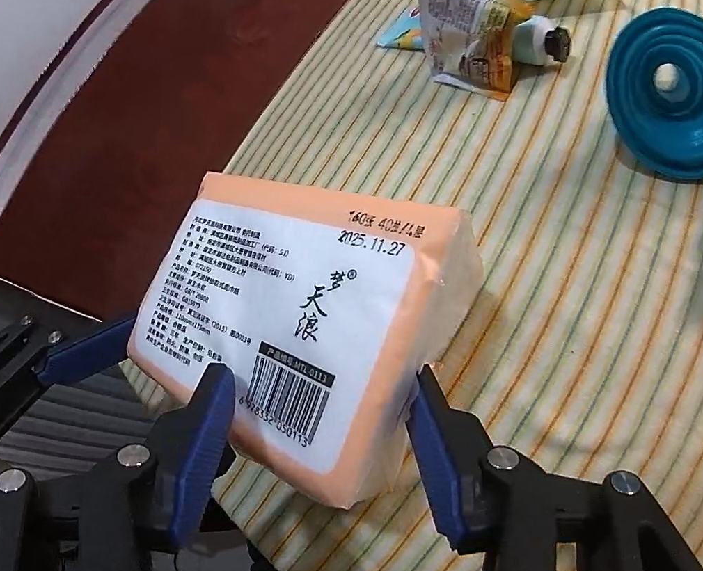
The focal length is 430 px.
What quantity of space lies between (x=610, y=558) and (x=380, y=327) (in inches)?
2.91

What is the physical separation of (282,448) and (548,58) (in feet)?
0.62

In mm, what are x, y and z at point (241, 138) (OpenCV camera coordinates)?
(-66, -88, 243)

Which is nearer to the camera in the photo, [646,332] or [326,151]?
[646,332]

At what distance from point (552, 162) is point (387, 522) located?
151 mm

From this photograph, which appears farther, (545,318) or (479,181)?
(479,181)

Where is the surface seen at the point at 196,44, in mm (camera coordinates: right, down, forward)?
(-81, -128, 193)

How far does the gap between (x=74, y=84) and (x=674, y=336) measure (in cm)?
43.1

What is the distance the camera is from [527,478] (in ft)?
0.24

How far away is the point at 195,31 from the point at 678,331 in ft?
0.84

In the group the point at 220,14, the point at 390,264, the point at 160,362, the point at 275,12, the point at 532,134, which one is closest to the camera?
the point at 390,264

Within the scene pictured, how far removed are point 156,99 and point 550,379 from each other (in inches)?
8.53

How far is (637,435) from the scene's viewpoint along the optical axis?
11.2 cm

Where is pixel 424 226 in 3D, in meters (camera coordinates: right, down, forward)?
(0.019, -0.015, 0.107)

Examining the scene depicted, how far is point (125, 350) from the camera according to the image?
152mm

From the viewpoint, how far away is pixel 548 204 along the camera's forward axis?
15.2 centimetres

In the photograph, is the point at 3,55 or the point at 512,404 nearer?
the point at 512,404

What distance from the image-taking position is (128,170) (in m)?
0.20

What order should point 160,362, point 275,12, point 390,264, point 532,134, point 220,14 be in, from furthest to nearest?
point 275,12 > point 220,14 > point 532,134 > point 160,362 > point 390,264

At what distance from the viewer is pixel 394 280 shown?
106mm

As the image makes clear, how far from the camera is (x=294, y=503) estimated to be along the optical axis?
0.507 feet

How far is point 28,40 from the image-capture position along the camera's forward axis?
248 millimetres

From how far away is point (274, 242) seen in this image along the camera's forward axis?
126 mm
